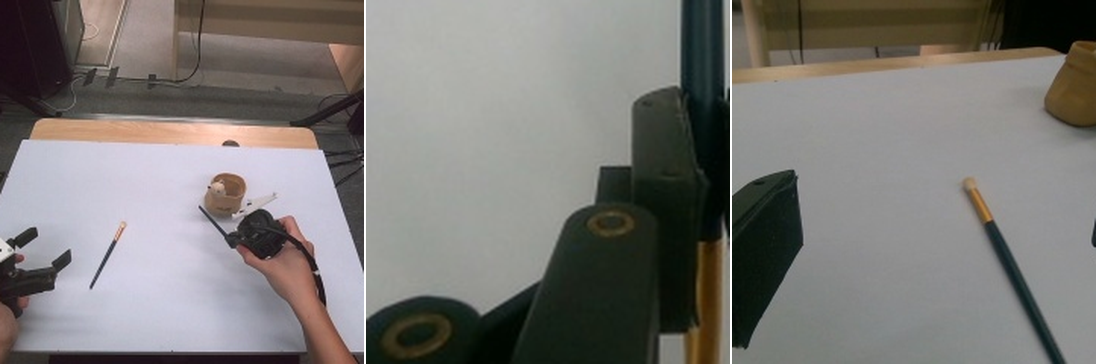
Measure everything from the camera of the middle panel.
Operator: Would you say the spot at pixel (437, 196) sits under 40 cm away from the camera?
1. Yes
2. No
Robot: 1. Yes
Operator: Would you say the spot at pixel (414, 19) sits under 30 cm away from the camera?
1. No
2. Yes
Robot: 2. Yes
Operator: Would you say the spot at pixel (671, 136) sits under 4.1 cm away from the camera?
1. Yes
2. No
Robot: 2. No
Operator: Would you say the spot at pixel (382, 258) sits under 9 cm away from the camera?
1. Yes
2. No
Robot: 2. No
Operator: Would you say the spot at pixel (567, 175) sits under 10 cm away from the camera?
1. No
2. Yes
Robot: 1. No
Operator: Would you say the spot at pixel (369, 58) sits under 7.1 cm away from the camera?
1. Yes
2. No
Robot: 2. No
